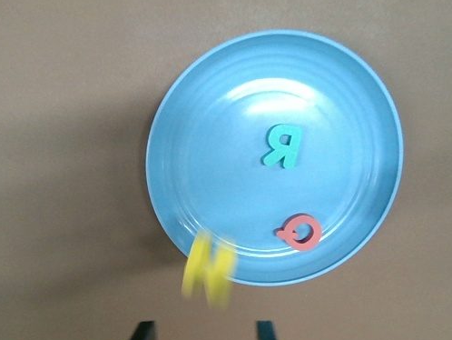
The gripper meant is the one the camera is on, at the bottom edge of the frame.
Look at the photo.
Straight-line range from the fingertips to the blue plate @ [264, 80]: 18.9 cm.
